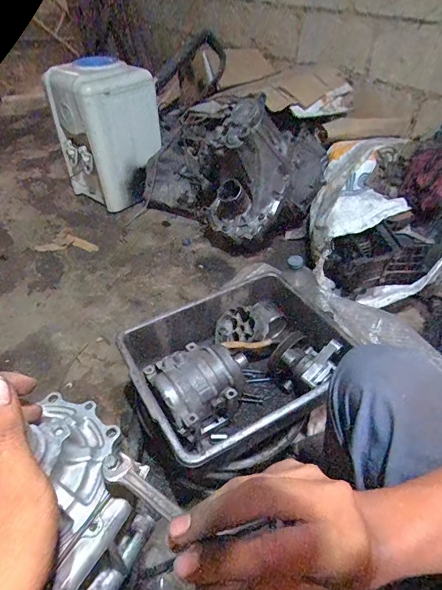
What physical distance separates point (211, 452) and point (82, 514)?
322 mm

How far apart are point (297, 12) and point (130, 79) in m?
0.66

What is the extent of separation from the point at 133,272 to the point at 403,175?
90.7 centimetres

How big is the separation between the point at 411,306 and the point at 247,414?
728 mm

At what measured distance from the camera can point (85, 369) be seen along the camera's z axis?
3.181ft

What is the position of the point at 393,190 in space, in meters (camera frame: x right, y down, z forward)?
(0.526, -0.321, 1.139)

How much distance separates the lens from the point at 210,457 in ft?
1.79

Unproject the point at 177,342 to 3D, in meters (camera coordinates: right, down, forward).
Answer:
(-0.091, 0.099, 0.772)

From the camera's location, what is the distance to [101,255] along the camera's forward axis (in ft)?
4.29

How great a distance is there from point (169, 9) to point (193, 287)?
1073 mm

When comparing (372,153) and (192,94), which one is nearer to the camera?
(372,153)

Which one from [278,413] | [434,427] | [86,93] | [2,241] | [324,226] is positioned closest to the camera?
[434,427]

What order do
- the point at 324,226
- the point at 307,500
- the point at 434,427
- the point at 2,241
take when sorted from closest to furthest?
the point at 307,500, the point at 434,427, the point at 324,226, the point at 2,241

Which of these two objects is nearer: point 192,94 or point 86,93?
point 86,93

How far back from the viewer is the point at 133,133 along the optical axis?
1372mm

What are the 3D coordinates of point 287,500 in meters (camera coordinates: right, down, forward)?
(0.036, 0.113, 0.204)

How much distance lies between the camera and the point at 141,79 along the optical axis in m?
1.29

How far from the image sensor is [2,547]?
0.564ft

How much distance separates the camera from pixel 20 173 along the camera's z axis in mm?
1690

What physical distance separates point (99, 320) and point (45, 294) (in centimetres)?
21.9

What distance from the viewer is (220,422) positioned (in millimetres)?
692

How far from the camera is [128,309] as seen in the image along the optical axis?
1.13 meters

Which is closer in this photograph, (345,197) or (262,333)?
(262,333)
